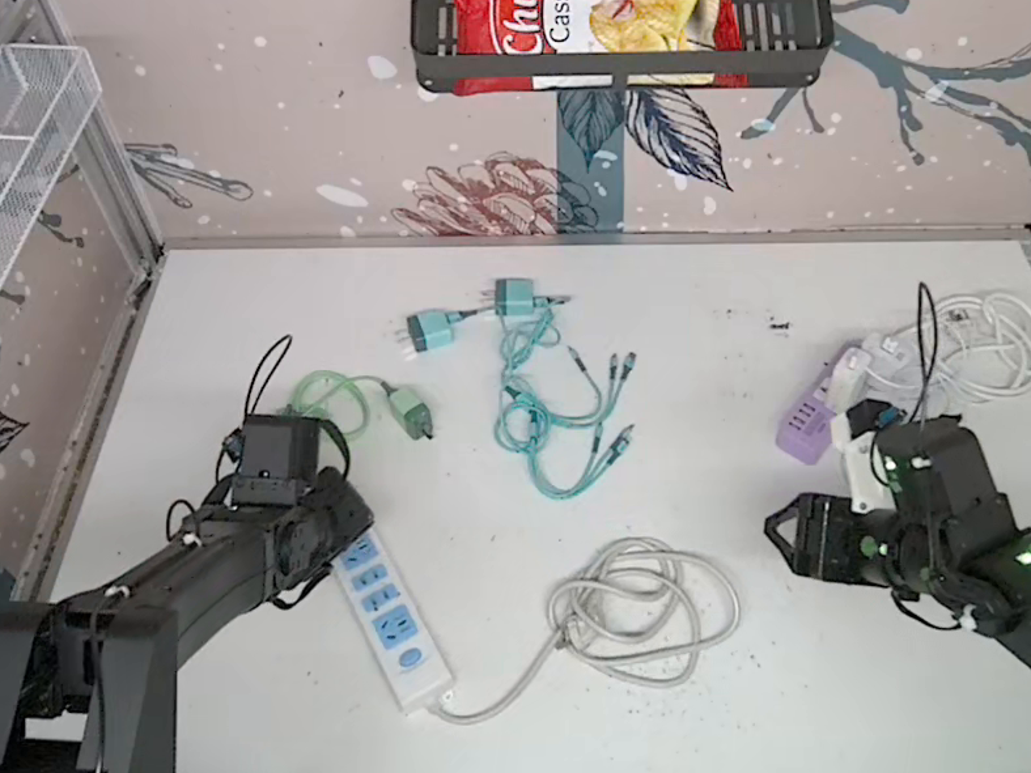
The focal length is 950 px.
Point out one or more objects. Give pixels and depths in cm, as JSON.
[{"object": "teal charger adapter", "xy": [428, 332], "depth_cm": 111.7}]
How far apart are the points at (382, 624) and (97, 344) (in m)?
0.58
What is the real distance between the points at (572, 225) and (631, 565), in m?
0.51
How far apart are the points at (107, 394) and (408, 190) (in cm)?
44.8
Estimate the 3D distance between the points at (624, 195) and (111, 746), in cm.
93.6
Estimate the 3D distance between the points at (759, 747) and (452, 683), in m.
0.28
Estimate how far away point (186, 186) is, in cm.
123.0
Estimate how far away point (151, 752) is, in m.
0.46
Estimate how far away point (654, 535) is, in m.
0.96
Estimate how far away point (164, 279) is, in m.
1.23
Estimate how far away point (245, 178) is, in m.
1.23
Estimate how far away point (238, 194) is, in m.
1.24
